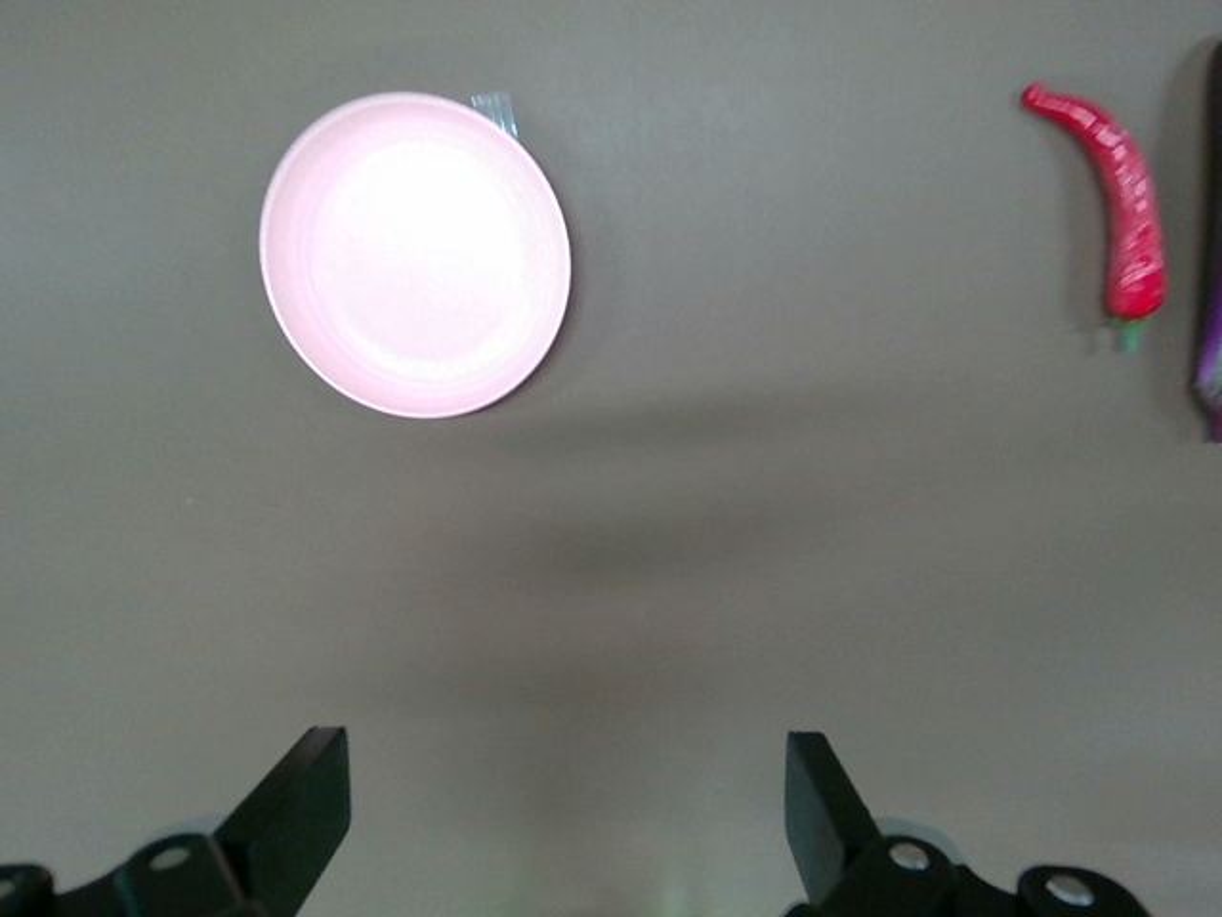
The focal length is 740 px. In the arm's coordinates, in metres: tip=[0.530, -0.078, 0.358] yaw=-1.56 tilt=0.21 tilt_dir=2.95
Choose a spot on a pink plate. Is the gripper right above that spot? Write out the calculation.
Pink plate: at (413, 239)
Where the gripper would land: (623, 403)
Offset right in the image ≈ -0.134 m
Offset up in the image ≈ 0.110 m
Image right, in the arm's axes = (cos(yaw), sin(yaw)) = (cos(-1.56), sin(-1.56)) = (0.011, -1.000)
Image up, in the arm's axes = (-sin(yaw), cos(yaw)) = (1.000, 0.011)
Move = offset right × image right + offset up × image up = -0.134 × (0.011, -1.000) + 0.110 × (1.000, 0.011) = (0.109, 0.135) m
Goal = tip + move = (0.530, -0.078) + (0.109, 0.135) = (0.639, 0.057) m
Distance to move = √(0.109² + 0.135²) = 0.174 m
Lined up (within 0.02 m)? 0.174 ≥ 0.02, so no
